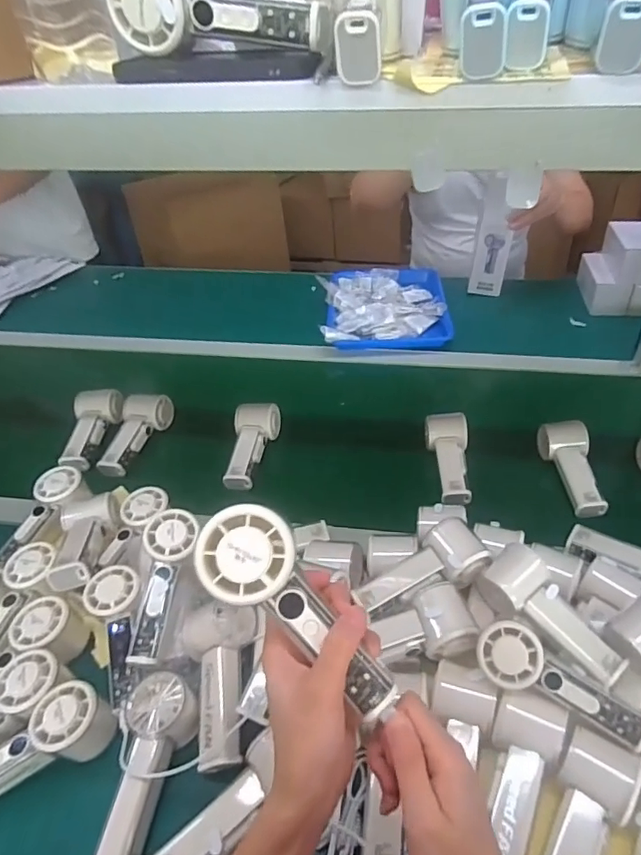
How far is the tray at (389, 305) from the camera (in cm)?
113.7
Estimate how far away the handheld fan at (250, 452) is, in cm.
79.1
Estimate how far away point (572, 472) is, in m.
0.71
